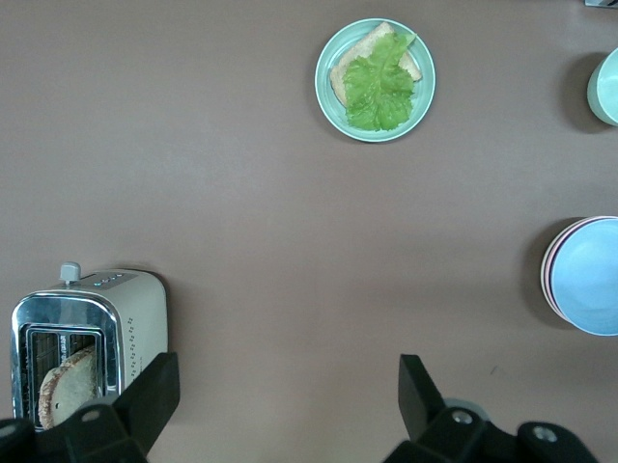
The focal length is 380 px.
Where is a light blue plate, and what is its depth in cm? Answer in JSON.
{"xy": [584, 270], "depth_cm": 65.8}
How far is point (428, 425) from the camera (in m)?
0.11
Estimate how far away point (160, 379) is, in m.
0.13
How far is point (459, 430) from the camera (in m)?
0.10
